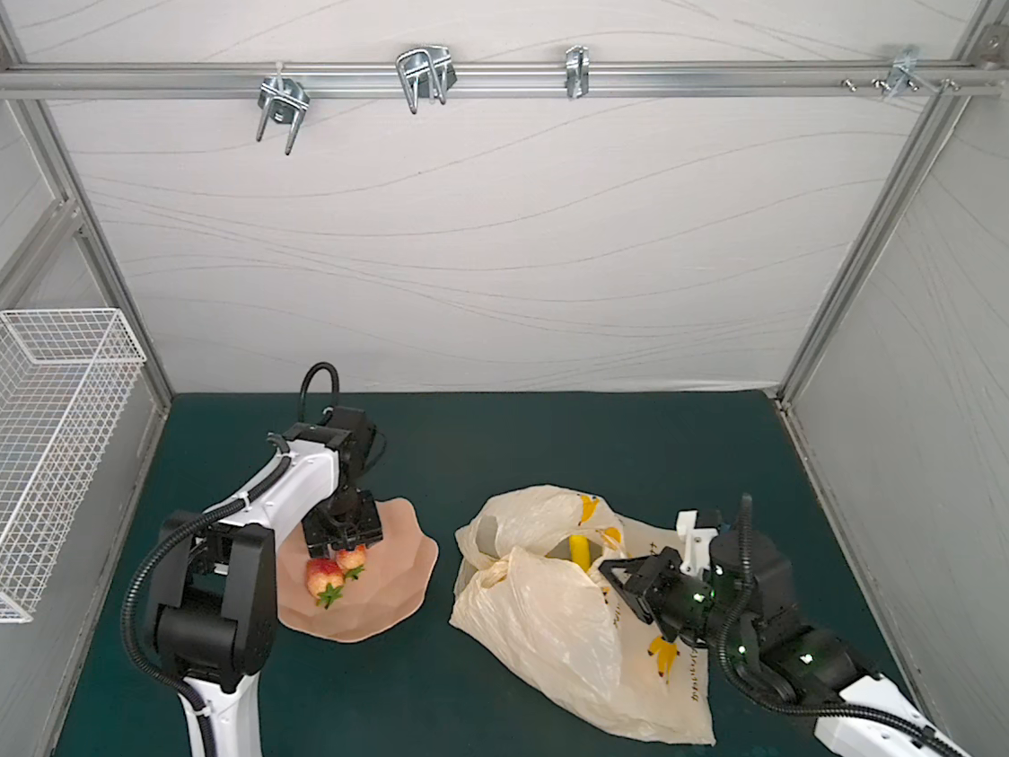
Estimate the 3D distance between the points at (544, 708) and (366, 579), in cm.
32.2
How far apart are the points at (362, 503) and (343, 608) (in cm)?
16.9
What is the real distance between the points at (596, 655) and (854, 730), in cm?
28.8
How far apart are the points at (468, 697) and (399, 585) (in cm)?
18.9
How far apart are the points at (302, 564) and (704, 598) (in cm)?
57.4
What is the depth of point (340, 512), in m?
0.82
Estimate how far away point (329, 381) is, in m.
0.88
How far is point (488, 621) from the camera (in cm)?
81.9
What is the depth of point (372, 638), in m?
0.87
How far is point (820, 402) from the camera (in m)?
1.22
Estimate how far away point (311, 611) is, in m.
0.93
